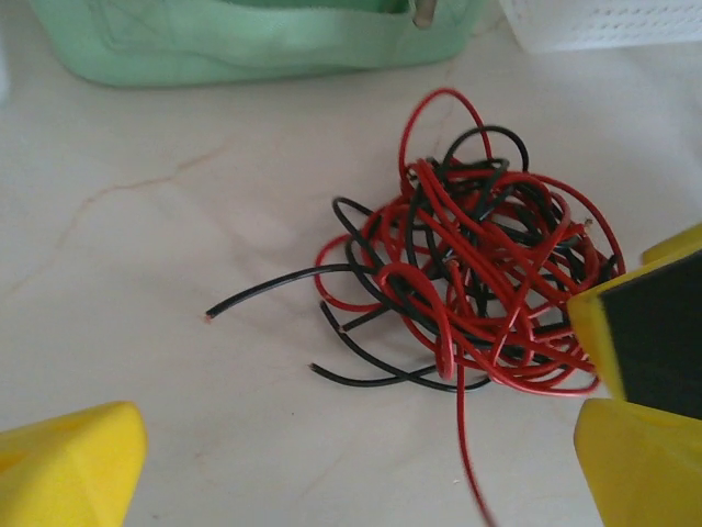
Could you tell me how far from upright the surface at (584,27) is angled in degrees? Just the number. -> 18
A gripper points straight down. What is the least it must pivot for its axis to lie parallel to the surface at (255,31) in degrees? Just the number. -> 8
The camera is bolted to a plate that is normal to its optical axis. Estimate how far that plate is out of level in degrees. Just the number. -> 23
